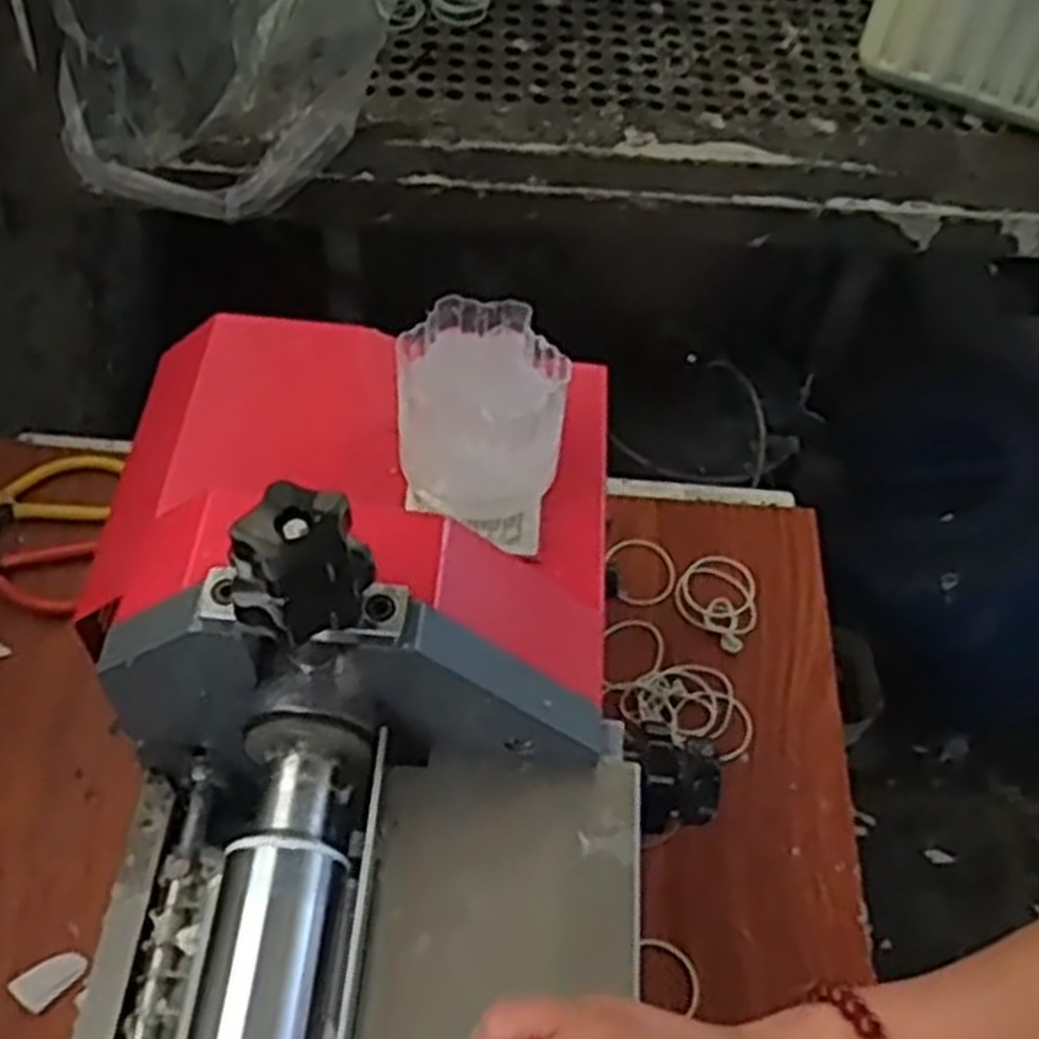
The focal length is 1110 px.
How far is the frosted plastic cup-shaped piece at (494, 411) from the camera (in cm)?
50.2
